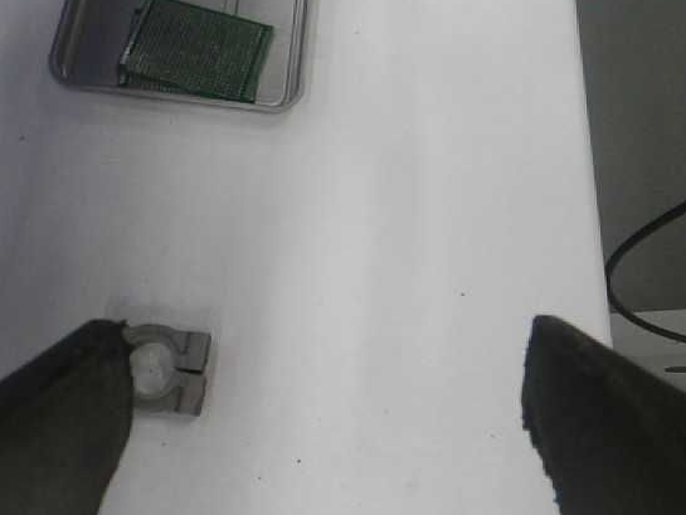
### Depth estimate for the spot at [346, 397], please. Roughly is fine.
31 cm.

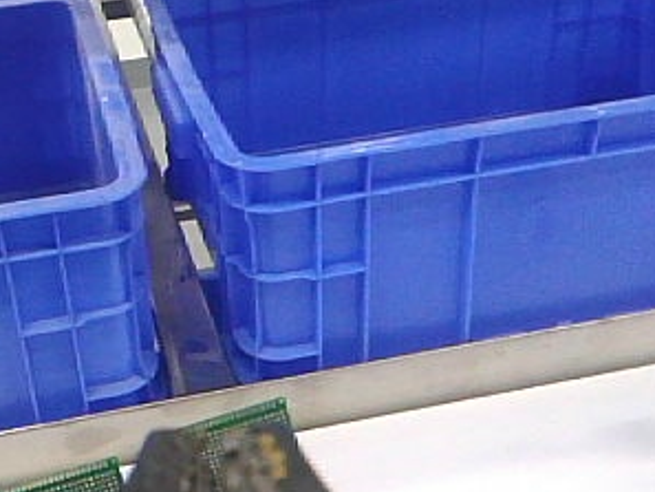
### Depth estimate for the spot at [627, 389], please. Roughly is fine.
68 cm.

